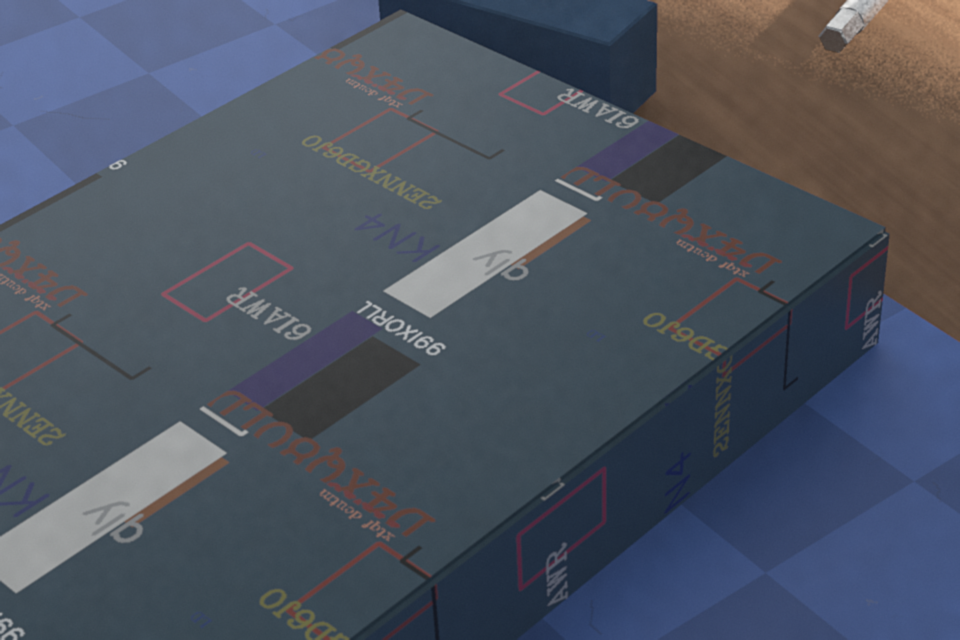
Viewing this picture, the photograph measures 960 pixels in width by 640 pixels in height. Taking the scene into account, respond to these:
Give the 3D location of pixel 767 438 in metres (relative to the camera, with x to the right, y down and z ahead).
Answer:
(0.053, 0.022, 0.361)

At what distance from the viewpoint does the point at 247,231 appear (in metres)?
0.374

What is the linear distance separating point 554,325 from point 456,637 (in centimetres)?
6.3

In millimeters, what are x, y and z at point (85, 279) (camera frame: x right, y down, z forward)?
(-73, -8, 364)

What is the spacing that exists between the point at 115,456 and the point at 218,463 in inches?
0.69

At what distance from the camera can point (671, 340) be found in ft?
1.122

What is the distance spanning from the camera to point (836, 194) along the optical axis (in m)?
0.427

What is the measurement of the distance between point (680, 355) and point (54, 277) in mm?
117

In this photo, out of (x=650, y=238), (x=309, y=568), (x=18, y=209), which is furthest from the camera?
(x=18, y=209)

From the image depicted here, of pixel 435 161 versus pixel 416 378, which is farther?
pixel 435 161

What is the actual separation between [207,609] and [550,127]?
142 mm

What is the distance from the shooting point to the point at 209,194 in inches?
15.12

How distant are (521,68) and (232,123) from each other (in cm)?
6.2

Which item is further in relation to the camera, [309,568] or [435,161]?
[435,161]

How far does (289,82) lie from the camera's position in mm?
416

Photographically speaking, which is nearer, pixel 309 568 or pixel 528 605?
pixel 309 568

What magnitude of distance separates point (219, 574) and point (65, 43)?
224mm

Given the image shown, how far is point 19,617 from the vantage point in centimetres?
29.7

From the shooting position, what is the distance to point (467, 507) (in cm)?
31.1

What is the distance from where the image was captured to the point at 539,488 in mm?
314

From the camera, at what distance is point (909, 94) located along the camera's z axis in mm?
458

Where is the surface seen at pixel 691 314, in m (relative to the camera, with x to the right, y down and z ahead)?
(0.037, -0.001, 0.348)

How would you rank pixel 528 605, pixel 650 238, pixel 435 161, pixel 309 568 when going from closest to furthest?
pixel 309 568, pixel 528 605, pixel 650 238, pixel 435 161
